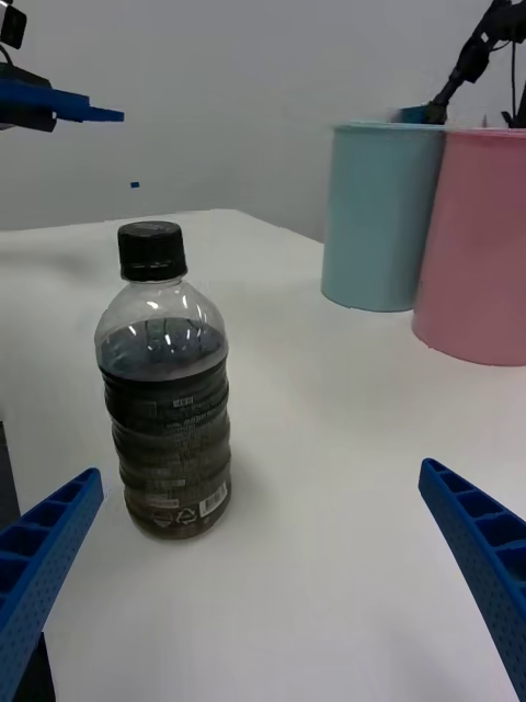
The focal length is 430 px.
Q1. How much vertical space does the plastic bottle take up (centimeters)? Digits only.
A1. 18.1

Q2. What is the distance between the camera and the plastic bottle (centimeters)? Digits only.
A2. 20.3

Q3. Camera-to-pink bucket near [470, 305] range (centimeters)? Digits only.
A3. 44.0

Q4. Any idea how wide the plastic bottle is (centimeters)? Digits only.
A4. 6.3

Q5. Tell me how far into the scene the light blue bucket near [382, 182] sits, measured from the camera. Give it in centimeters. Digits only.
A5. 49.4

